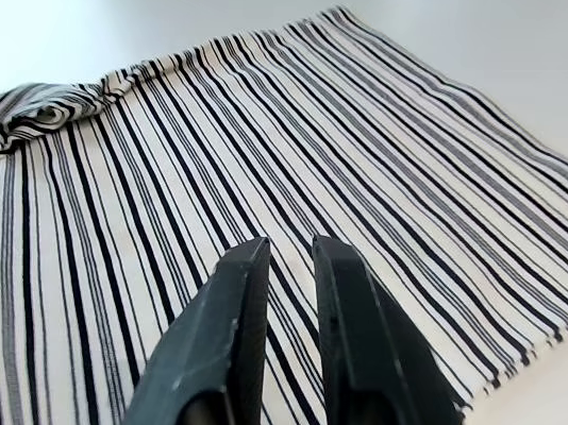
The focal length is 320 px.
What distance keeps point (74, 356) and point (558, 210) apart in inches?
10.95

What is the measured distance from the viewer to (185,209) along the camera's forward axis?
0.205 metres

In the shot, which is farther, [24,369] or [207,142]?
[207,142]

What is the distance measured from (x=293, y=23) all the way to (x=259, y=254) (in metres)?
0.307

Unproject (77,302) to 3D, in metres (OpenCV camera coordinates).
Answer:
(-0.110, 0.048, 0.174)

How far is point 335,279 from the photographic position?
0.071 metres

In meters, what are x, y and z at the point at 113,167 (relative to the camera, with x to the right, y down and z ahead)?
(-0.117, -0.031, 0.229)

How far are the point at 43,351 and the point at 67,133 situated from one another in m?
0.162

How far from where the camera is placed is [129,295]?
0.570 feet

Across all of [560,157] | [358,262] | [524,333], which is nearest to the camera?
[358,262]

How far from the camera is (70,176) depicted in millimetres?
225

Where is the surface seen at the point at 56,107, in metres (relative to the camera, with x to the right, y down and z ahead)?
(-0.164, -0.076, 0.243)

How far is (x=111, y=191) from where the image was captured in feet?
0.709

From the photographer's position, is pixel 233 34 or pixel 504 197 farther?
pixel 233 34

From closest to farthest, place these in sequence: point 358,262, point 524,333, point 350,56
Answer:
point 358,262, point 524,333, point 350,56

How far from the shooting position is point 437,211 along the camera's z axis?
7.69 inches

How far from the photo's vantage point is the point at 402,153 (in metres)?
0.225

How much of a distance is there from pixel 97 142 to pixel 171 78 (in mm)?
87

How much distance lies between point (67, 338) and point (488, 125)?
0.294 metres

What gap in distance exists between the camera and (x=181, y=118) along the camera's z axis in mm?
257

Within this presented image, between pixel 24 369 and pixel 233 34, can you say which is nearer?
pixel 24 369

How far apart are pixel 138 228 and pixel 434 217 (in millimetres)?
179

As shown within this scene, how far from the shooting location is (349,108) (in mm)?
255
